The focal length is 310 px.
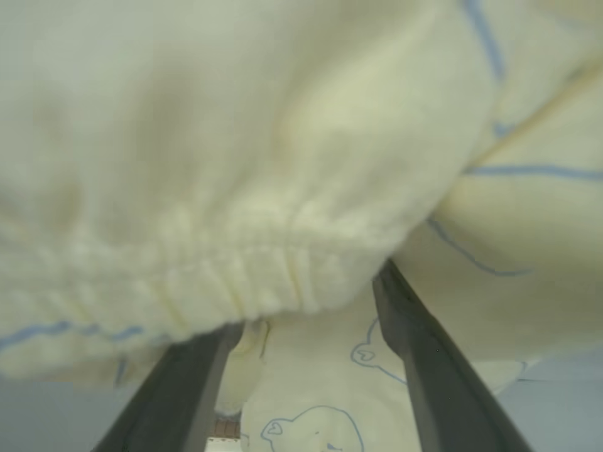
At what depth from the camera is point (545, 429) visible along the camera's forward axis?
311 mm

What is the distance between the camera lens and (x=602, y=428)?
311 mm

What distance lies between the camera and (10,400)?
31.4 cm

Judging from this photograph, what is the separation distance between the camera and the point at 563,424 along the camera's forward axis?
12.25 inches

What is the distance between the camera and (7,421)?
1.012ft

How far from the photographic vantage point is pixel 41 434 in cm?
30.2

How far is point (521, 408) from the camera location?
32.1cm

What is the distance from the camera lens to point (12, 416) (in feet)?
1.020
